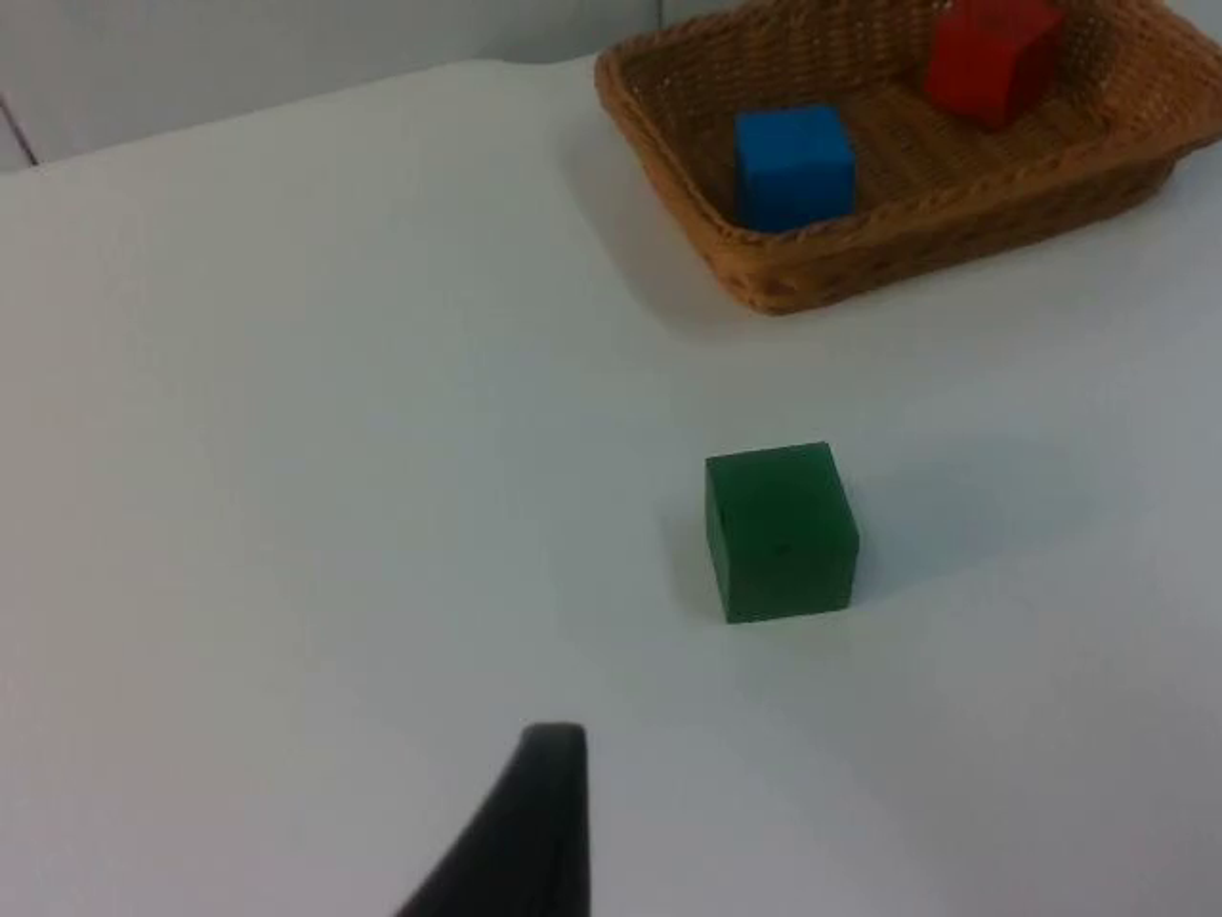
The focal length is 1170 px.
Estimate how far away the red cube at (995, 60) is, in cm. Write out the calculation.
True size ≈ 6.5 cm
Edge pixels: (934, 49), (1052, 71)
Size in the image = √((1052 − 934)² + (71 − 49)²) = 120 px
Distance from the camera = focal length × true size / size in the image = 1170 × 6.5 / 120 = 63.4 cm
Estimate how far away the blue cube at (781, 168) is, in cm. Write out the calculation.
True size ≈ 5.4 cm
Edge pixels: (738, 170), (855, 167)
Size in the image = √((855 − 738)² + (170 − 167)²) = 117 px
Distance from the camera = focal length × true size / size in the image = 1170 × 5.4 / 117 = 54.0 cm
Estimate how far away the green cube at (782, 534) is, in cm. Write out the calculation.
True size ≈ 6.5 cm
Edge pixels: (771, 449), (793, 614)
Size in the image = √((793 − 771)² + (614 − 449)²) = 166 px
Distance from the camera = focal length × true size / size in the image = 1170 × 6.5 / 166 = 45.8 cm
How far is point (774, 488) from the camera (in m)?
0.445
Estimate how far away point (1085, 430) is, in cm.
51.8
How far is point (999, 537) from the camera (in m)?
0.483
